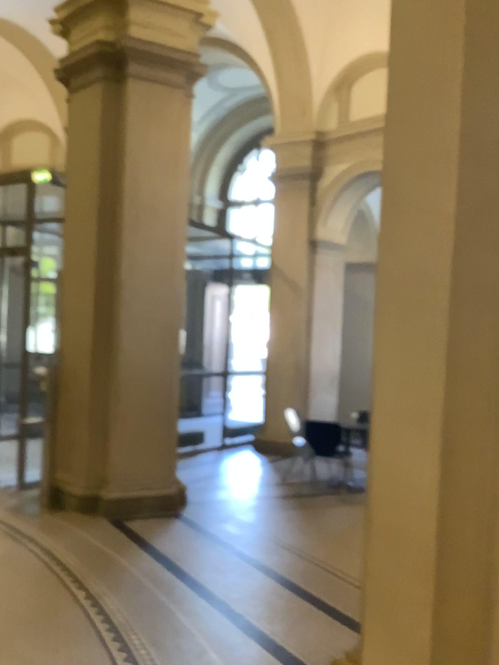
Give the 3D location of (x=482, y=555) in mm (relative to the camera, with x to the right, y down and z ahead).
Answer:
(763, 732, 2248)

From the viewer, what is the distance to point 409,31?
267cm

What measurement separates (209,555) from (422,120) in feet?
11.5

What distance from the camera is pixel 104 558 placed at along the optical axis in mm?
4731

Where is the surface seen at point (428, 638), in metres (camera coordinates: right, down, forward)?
(0.60, 1.02, 2.27)

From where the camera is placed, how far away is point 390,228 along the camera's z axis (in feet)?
8.78

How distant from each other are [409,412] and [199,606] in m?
2.24

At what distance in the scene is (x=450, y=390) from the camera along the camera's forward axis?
2298 mm

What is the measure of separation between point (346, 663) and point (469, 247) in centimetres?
174

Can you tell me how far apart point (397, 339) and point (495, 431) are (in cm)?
53

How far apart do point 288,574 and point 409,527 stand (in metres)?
2.43

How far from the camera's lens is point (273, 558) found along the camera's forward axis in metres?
4.94

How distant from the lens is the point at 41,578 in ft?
14.2

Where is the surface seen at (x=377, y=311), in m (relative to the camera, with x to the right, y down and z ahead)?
(0.51, -0.08, 2.75)

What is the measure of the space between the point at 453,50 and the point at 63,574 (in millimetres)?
3787

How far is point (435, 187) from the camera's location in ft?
7.92

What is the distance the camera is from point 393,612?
2528 millimetres

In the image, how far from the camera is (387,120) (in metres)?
2.80
